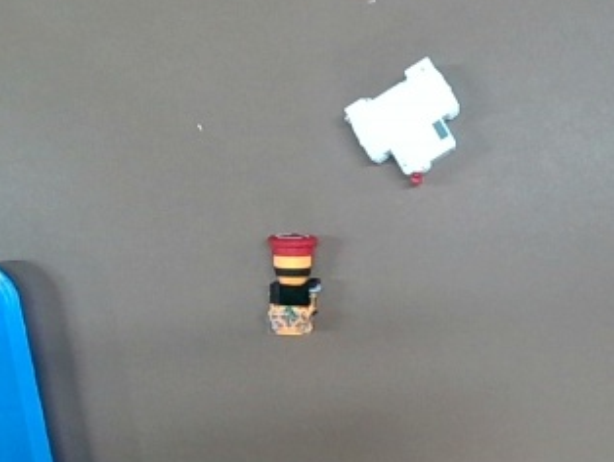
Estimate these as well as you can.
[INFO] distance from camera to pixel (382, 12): 60 centimeters
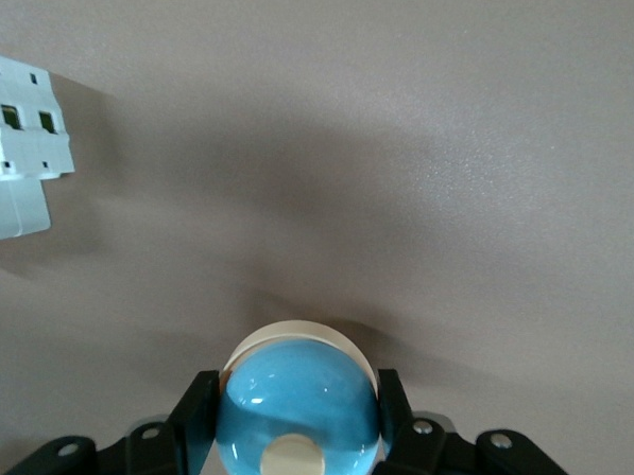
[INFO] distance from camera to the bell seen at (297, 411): 13 centimeters
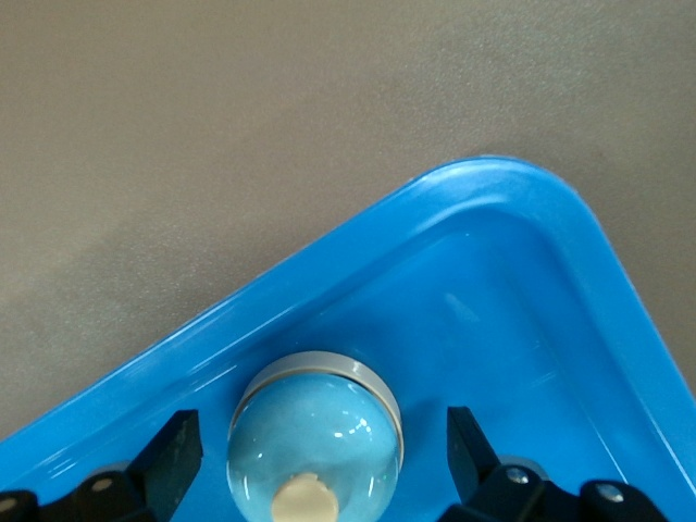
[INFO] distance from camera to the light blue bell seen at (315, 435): 13 centimeters
